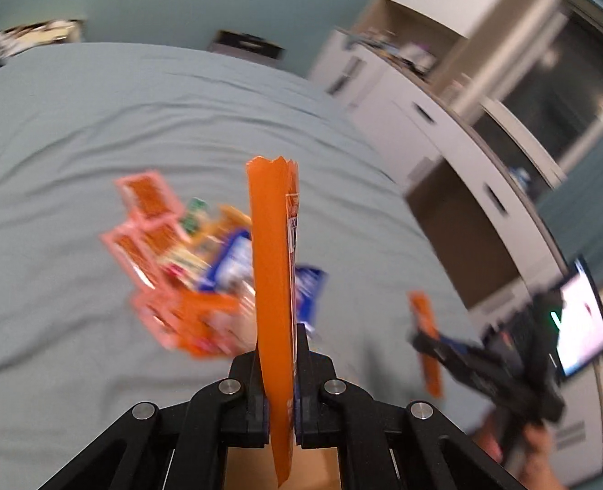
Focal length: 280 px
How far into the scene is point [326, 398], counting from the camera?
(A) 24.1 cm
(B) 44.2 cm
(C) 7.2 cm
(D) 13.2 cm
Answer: C
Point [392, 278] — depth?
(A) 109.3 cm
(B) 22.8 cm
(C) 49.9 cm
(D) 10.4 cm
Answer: C
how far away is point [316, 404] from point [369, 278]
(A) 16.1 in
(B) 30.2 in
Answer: A
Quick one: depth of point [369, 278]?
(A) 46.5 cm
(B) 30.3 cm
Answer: A
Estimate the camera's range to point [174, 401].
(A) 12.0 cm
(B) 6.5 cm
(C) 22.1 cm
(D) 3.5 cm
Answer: C
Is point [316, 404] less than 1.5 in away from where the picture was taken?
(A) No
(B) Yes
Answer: A
